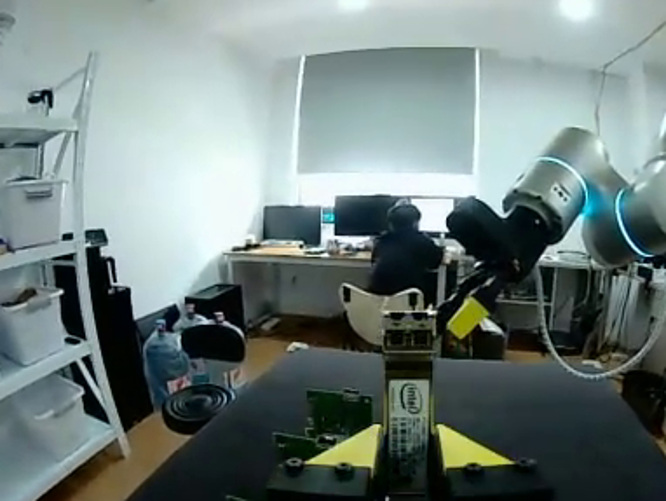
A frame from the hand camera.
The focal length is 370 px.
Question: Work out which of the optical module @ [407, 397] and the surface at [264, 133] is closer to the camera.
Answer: The optical module @ [407, 397].

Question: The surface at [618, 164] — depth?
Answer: 2.35 meters.

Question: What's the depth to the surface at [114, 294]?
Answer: 1.62 meters.

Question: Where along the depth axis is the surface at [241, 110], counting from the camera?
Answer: 3.06 meters.

